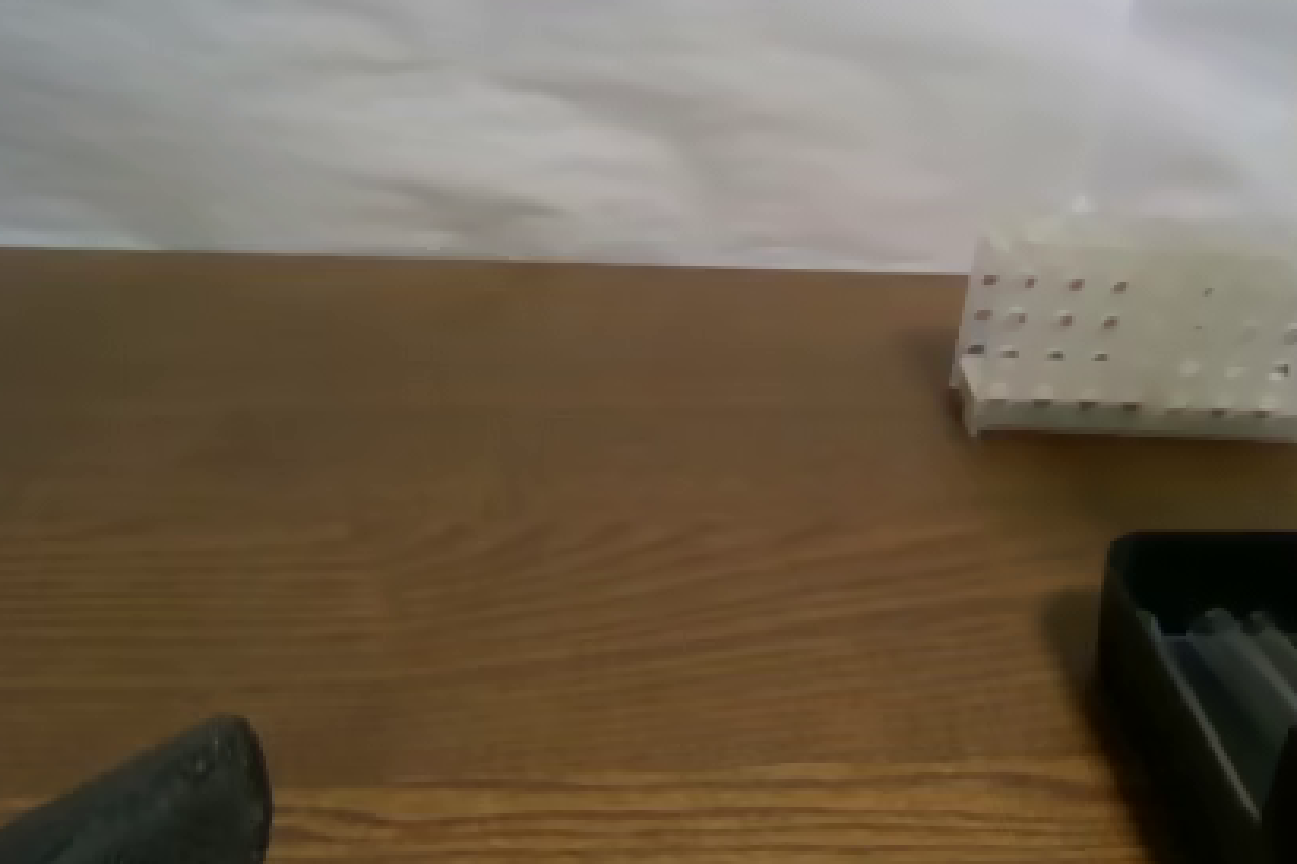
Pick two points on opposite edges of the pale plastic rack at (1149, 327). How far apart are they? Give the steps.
Physical size ≈ 10.3 cm
Edge pixels: (1156, 226), (1176, 434)
Size in the image = √((1176 - 1156)² + (434 - 226)²) = 209 px
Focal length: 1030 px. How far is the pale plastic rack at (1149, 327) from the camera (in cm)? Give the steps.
Distance = focal length · physical size / size in the image = 1030 · 10.3 / 209 = 50.8 cm
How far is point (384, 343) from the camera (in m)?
0.518
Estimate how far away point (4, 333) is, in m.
0.497
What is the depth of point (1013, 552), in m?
0.413
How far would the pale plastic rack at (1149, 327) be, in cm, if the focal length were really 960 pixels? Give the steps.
Distance = focal length · physical size / size in the image = 960 · 10.3 / 209 = 47.3 cm
